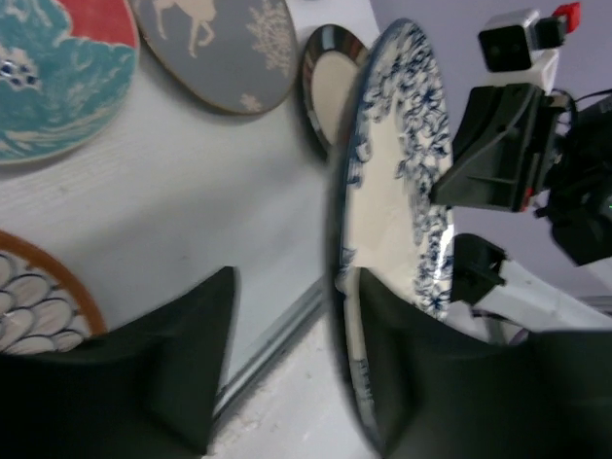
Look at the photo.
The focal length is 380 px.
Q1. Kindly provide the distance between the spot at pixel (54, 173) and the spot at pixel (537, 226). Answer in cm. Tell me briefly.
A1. I'd say 76.7 cm.

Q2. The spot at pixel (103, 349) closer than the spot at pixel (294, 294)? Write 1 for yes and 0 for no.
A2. 1

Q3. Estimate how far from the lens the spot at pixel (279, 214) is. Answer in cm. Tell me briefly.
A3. 43.9 cm.

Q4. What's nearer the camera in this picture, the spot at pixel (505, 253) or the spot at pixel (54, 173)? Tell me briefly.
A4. Looks like the spot at pixel (54, 173).

